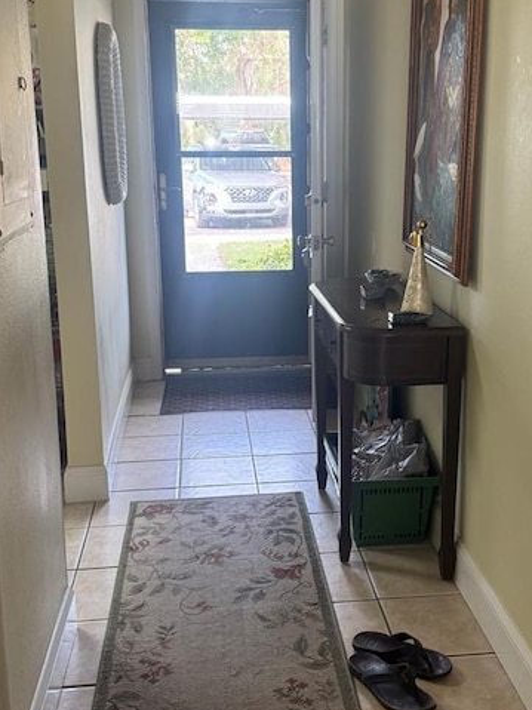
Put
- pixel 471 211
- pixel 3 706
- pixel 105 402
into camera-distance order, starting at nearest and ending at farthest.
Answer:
pixel 3 706 → pixel 471 211 → pixel 105 402

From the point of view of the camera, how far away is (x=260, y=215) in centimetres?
467

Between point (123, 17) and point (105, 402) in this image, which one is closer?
point (105, 402)

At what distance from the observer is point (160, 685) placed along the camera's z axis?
2203mm

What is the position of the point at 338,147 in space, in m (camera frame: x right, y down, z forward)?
(0.37, -1.07, 4.14)

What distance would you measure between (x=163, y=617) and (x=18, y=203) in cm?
129

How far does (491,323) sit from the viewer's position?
2.25 m

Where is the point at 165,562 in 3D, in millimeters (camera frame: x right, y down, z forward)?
(-330, 687, 2809)

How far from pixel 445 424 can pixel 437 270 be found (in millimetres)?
541

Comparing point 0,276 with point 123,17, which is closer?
point 0,276

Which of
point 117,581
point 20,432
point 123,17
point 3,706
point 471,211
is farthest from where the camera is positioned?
point 123,17

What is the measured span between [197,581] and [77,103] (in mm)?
1681

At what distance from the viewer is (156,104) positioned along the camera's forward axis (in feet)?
14.7

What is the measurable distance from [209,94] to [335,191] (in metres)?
0.94

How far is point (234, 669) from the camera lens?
225 centimetres

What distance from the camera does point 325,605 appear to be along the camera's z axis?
8.32 ft

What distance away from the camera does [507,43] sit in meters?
2.01

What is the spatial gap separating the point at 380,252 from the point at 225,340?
1551 millimetres

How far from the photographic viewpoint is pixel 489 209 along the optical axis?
2.19m

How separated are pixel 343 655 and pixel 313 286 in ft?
4.85

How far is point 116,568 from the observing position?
279 centimetres

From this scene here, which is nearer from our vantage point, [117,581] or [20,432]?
[20,432]

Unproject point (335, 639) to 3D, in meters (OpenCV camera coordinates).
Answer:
(0.20, 0.81, 2.37)
